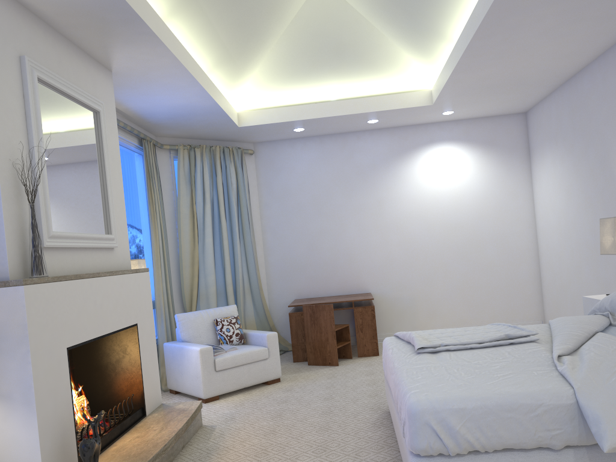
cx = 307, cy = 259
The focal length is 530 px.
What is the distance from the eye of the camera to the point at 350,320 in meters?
6.31

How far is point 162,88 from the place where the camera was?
13.5ft

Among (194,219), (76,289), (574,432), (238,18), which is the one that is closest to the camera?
(574,432)

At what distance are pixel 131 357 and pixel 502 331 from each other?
2.34m

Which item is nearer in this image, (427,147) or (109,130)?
(109,130)

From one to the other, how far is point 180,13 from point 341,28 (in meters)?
1.79

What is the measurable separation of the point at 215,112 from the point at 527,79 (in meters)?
2.84

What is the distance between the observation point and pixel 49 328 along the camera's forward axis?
246cm

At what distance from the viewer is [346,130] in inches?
243

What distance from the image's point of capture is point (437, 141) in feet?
20.3

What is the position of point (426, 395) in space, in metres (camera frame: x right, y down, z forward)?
(0.48, 0.55, 2.16)

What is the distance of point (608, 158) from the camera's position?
14.2 feet

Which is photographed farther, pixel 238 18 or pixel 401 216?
pixel 401 216

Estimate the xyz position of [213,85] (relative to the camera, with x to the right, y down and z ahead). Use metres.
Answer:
(-0.80, -1.49, 4.55)

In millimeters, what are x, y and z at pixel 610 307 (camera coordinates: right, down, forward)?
(1948, 310, 3433)

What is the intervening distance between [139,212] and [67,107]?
7.26ft

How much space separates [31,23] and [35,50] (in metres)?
0.13

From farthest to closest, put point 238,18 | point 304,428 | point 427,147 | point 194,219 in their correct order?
point 427,147 > point 194,219 > point 238,18 > point 304,428

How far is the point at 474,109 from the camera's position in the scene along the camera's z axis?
18.8 feet

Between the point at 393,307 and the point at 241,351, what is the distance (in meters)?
2.34

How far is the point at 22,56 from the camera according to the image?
260 cm

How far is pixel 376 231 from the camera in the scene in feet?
20.5

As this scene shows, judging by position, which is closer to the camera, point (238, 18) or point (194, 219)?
point (238, 18)
